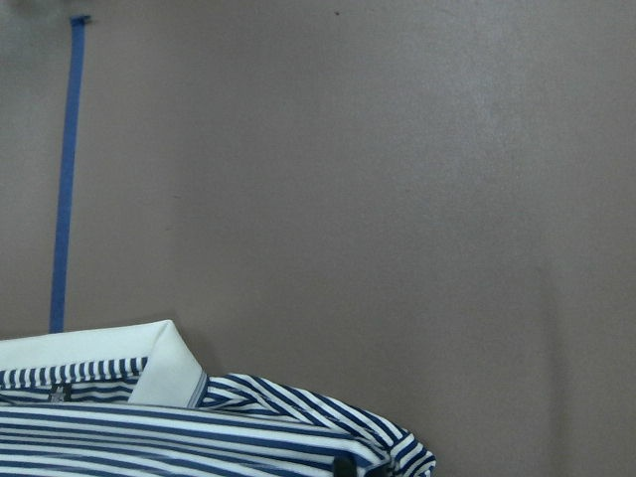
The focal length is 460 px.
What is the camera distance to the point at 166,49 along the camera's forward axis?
31.6cm

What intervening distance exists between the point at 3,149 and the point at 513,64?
34.3 centimetres

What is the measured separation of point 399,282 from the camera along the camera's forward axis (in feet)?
0.863

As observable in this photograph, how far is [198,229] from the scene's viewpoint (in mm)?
287

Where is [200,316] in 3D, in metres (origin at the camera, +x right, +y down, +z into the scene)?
(-0.072, 0.048, 0.277)

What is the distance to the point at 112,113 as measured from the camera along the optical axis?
0.312 m

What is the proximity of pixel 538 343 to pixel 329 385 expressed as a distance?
0.116 metres

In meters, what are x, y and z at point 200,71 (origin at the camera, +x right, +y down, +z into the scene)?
(-0.080, -0.111, 0.308)

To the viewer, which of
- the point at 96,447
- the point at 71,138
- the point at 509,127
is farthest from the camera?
the point at 71,138

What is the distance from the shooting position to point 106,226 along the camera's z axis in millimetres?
296

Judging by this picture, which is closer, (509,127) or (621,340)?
(621,340)

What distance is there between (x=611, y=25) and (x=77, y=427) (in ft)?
1.242

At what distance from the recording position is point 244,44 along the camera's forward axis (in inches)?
12.10

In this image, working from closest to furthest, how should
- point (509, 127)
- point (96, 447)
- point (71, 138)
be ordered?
point (96, 447)
point (509, 127)
point (71, 138)

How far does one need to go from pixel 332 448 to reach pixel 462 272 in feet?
0.384

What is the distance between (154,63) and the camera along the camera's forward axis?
0.315m

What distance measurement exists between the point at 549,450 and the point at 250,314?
0.577ft

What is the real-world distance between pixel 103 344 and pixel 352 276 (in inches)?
6.17

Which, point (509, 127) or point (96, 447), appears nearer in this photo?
point (96, 447)

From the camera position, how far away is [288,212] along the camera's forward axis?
0.280m

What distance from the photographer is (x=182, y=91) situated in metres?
0.307

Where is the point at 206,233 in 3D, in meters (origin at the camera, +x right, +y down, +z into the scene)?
(-0.070, -0.002, 0.285)
